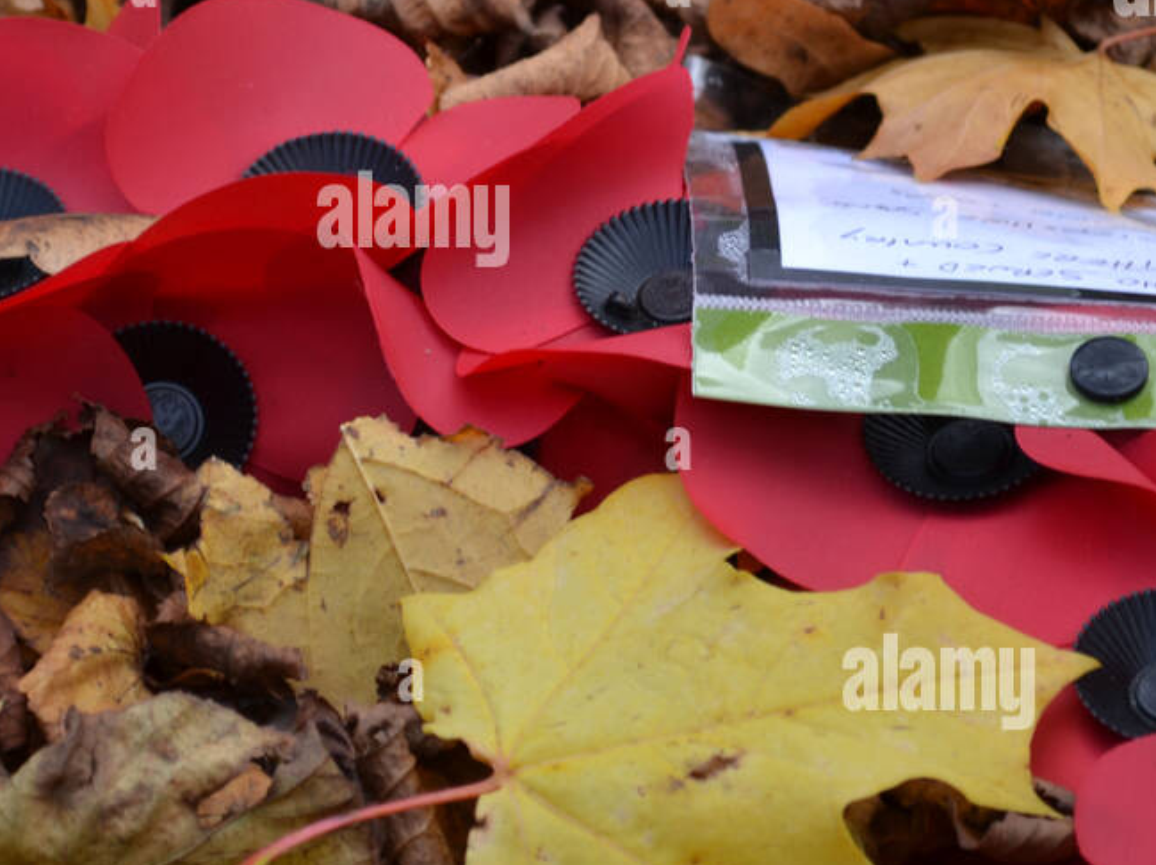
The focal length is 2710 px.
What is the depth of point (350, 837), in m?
0.320
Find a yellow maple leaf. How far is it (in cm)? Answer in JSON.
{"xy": [700, 759], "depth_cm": 31.5}
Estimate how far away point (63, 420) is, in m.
0.359
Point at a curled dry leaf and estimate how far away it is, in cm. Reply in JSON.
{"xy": [1017, 84], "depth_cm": 40.4}
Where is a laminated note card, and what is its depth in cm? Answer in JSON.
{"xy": [1083, 308], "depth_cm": 36.5}
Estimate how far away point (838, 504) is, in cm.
35.6
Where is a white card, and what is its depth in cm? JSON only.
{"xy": [1067, 239], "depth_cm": 38.4}
